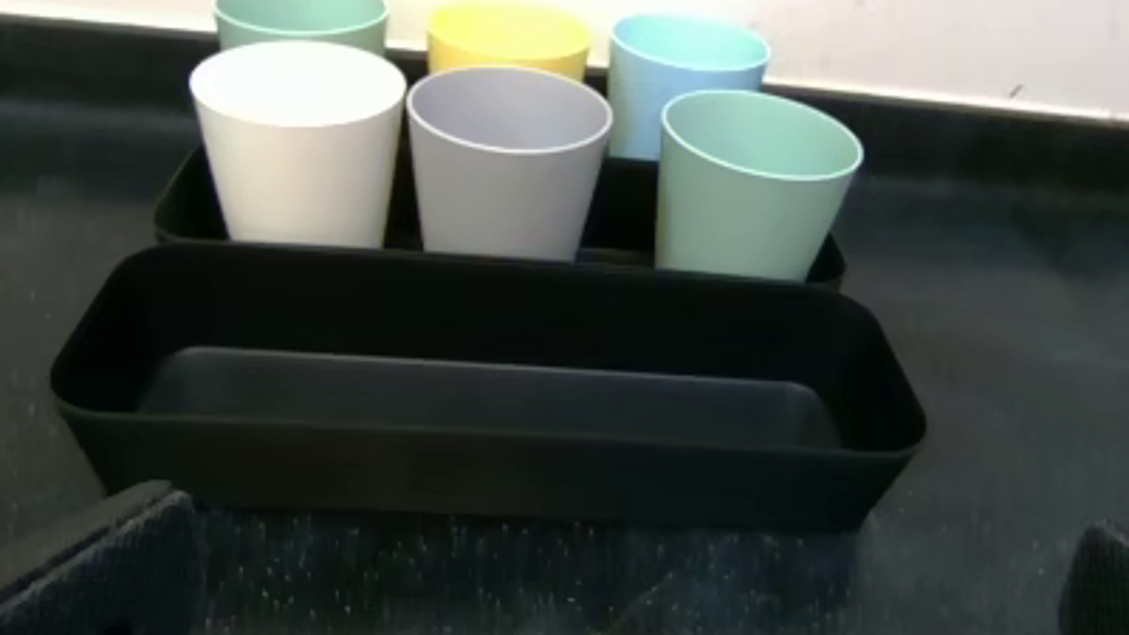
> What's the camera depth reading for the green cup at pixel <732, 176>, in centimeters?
31.9cm from the camera.
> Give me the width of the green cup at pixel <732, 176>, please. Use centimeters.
Best guess: 6.6cm.
